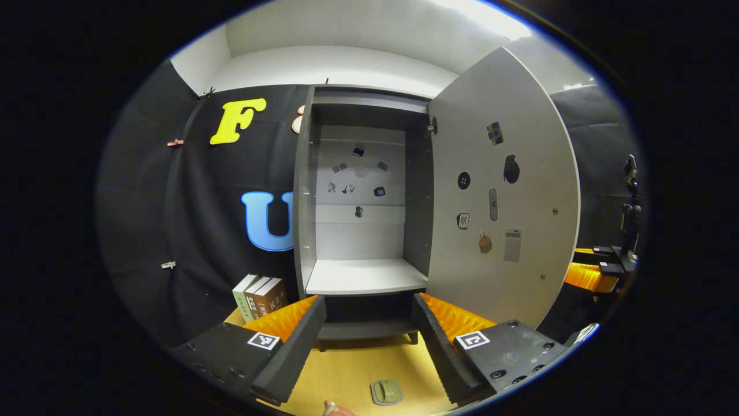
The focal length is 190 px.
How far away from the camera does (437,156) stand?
18.49 inches

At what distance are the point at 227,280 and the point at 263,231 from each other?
0.400m

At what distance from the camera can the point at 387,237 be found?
78.5 cm

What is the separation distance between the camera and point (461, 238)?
360 mm

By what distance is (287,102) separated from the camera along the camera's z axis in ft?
2.716

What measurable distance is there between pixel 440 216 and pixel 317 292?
0.399m

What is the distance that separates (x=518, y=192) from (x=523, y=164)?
50 mm

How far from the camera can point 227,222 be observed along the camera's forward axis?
72.1cm

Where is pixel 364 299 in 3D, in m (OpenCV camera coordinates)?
(-0.014, 0.419, 0.684)

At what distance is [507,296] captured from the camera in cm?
20.3

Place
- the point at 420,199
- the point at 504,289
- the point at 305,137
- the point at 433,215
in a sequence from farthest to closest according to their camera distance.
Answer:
1. the point at 420,199
2. the point at 433,215
3. the point at 305,137
4. the point at 504,289

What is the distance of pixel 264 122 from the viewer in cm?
78.2

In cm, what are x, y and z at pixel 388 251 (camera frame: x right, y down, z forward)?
(9.2, 20.9, 78.9)

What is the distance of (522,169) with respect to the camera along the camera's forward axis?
199mm

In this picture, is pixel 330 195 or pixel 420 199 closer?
pixel 420 199

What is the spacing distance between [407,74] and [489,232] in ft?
4.962

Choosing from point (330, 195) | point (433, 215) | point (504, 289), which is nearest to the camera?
point (504, 289)

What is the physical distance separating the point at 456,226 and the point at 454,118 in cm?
29.8

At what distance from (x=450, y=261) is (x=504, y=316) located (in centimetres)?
21.3

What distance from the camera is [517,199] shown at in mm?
216

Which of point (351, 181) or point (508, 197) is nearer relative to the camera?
point (508, 197)

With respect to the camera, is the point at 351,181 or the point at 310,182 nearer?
the point at 310,182

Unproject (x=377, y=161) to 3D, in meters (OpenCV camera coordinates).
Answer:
(0.040, -0.235, 0.766)
